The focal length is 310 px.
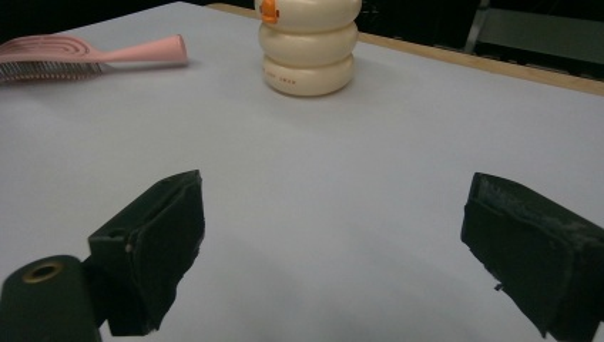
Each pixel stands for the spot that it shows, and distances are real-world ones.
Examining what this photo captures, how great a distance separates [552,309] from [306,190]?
167 millimetres

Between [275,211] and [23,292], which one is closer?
[23,292]

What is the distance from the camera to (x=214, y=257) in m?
0.18

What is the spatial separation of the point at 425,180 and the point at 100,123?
0.966 feet

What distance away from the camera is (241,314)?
0.515 ft

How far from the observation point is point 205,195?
0.722 ft

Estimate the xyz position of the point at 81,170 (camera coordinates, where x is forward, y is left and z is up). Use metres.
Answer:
(0.243, 0.173, 0.000)

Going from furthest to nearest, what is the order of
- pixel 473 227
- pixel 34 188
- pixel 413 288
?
1. pixel 34 188
2. pixel 413 288
3. pixel 473 227

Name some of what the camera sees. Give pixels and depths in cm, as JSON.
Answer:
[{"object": "container", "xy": [308, 46], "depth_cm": 28.2}]

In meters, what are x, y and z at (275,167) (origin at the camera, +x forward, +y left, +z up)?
(0.241, 0.020, 0.002)

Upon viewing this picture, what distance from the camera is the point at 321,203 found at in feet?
0.70

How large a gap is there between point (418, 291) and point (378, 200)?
0.220 ft

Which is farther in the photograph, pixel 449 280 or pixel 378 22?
pixel 378 22

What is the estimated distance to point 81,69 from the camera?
37.0cm

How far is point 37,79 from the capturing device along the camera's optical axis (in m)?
0.37

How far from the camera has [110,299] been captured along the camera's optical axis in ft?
0.20

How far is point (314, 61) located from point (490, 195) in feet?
0.79

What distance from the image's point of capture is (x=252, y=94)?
0.33 m
